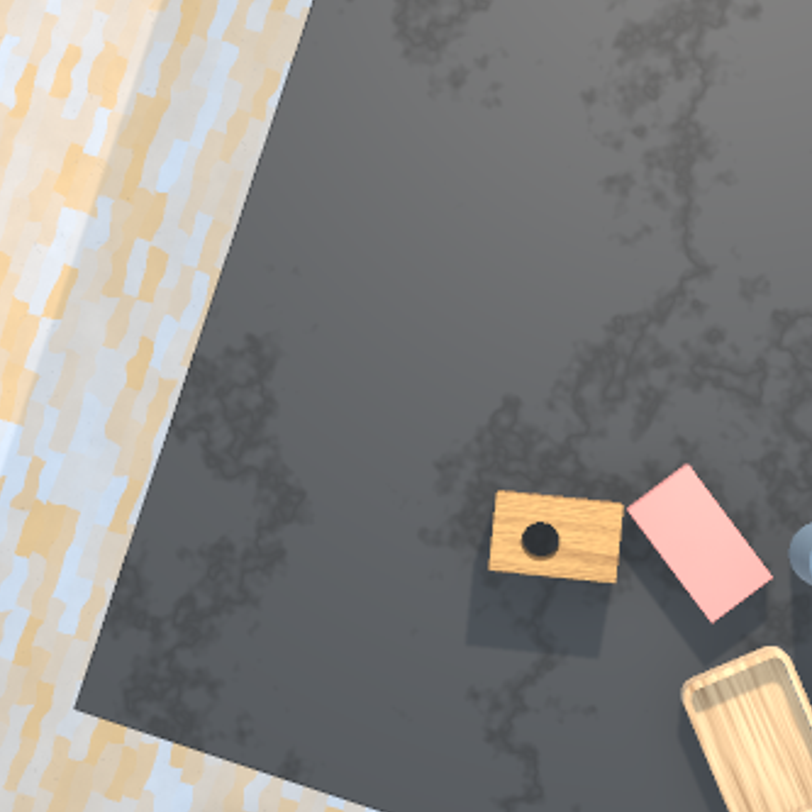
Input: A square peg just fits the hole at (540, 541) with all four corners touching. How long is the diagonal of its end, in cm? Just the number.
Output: 2.5
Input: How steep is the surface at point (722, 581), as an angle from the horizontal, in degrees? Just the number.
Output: 0
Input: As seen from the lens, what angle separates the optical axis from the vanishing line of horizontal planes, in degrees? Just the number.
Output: 84
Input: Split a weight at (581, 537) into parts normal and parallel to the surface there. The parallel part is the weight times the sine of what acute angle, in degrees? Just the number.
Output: 0
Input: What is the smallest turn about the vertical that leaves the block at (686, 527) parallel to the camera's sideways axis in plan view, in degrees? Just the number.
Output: 53
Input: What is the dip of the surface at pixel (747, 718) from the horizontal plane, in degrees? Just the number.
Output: 0
